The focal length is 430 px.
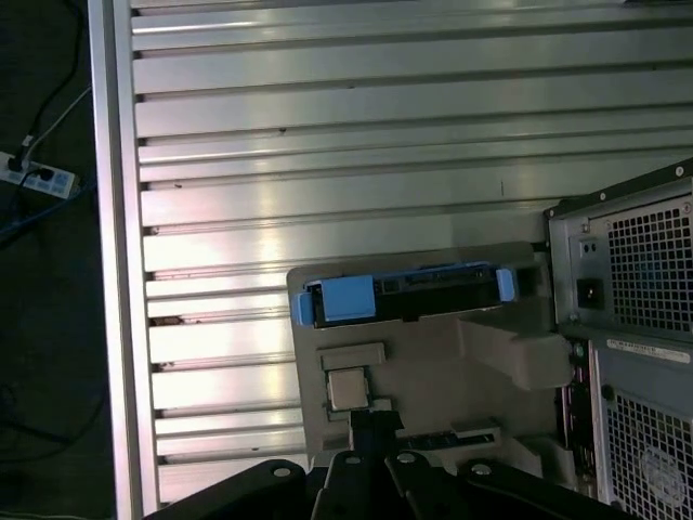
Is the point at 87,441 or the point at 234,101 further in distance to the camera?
the point at 87,441

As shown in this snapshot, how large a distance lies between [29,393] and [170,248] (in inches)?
43.78

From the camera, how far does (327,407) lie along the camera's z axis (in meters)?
0.358

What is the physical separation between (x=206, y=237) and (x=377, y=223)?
0.497 feet

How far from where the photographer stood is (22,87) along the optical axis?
3.934 ft

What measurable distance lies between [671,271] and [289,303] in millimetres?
273

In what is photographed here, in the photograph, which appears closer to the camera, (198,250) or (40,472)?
(198,250)

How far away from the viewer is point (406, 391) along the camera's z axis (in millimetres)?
368

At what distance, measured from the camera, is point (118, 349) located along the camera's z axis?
0.371 metres

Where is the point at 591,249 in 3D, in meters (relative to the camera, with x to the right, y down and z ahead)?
(0.197, -0.012, 0.340)

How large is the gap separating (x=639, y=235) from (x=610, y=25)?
237 millimetres

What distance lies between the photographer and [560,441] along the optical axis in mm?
366

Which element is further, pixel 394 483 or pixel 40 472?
pixel 40 472

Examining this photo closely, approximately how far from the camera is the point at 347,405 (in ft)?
1.165

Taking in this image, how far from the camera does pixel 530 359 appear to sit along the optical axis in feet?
0.767

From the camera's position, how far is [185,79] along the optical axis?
38.4 cm

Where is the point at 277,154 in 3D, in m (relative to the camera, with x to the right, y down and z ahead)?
(-0.059, -0.099, 0.385)
